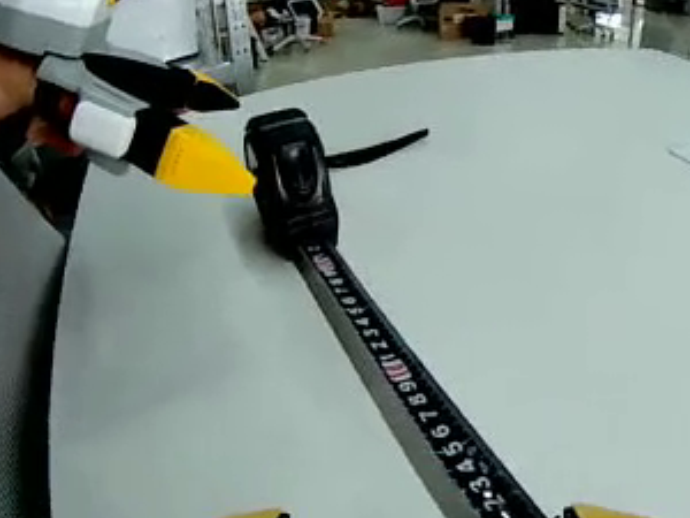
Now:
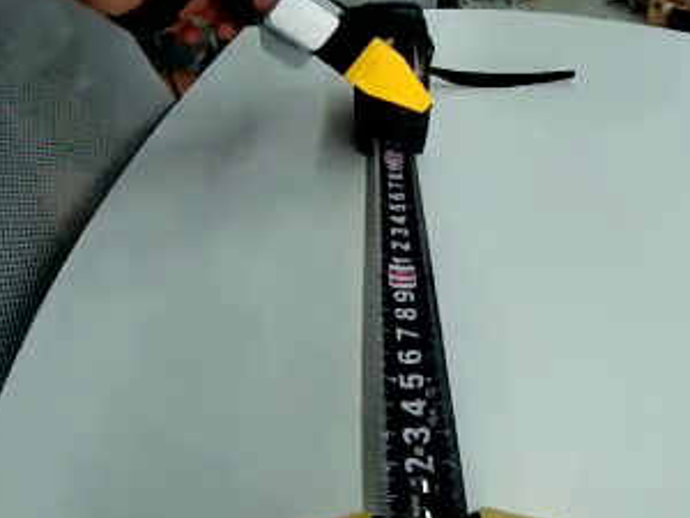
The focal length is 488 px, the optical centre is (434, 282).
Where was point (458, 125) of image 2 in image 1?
[355, 210]
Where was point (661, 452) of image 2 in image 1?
[629, 415]
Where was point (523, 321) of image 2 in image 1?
[490, 359]
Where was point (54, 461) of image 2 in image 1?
out of view
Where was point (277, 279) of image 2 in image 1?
[278, 391]
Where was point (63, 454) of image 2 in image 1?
out of view
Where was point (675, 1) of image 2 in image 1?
[464, 10]
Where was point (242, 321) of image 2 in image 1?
[270, 435]
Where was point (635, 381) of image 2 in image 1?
[588, 373]
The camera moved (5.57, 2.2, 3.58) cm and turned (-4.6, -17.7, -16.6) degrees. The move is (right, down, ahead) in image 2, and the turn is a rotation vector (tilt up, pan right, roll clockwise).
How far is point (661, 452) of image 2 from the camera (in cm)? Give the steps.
Same point in image 1: (629, 415)
Lens distortion: too large to triangulate
Depth by eye ≈ 14.8 cm
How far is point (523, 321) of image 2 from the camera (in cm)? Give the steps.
Same point in image 1: (490, 359)
Lens distortion: small
Corrected for the turn = (490, 359) rotated by (4.6, 17.7, 16.6) degrees = (629, 361)
Disparity in x = 629 - 523 = 106 px
Pixels from centre = 629 - 434 = 195 px
Depth = (focal length × move right - pixels from centre × move ahead) / disparity = (488 × 5.57 - 195 × 3.58) / 106 = (2718.16 - 698.1) / 106 = 2020.06 / 106 = 19.1 cm
